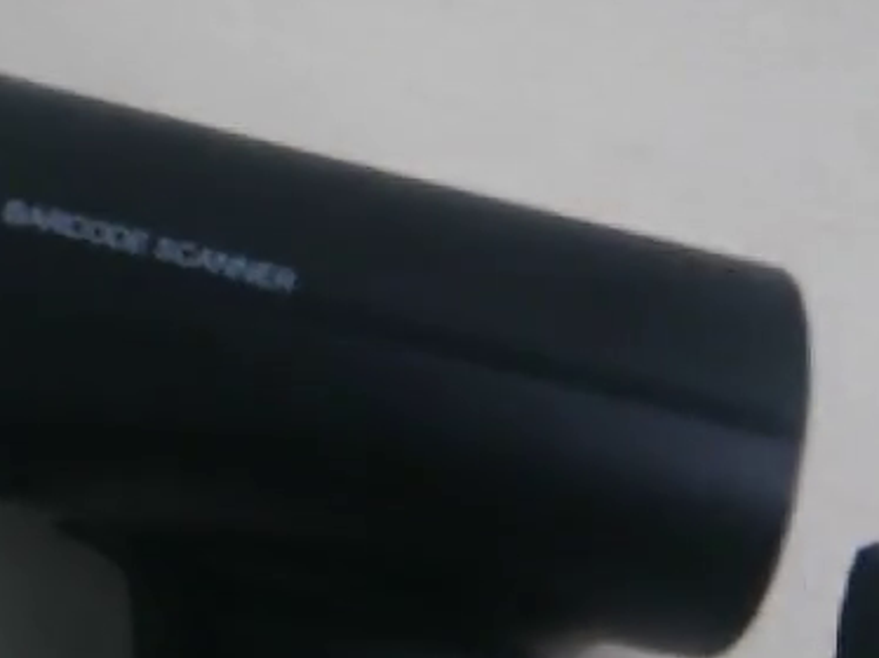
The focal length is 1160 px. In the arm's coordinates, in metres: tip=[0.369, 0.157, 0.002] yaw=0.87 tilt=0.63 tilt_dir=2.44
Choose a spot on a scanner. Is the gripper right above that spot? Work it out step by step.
Scanner: pixel (243, 351)
Where the gripper would land: (396, 608)
Offset right in the picture ≈ -0.013 m
Offset up in the picture ≈ 0.019 m
Picture right, in the arm's axes = (cos(yaw), sin(yaw)) = (cos(0.87), sin(0.87)) = (0.645, 0.764)
Picture up, in the arm's axes = (-sin(yaw), cos(yaw)) = (-0.764, 0.645)
Move = offset right × picture right + offset up × picture up = -0.013 × (0.645, 0.764) + 0.019 × (-0.764, 0.645) = (-0.023, 0.002) m
New position = tip + move = (0.369, 0.157) + (-0.023, 0.002) = (0.346, 0.159) m
Length of the move = √((-0.023)² + 0.002²) = 0.023 m
Lined up (within 0.02 m)? 0.023 ≥ 0.02, so no
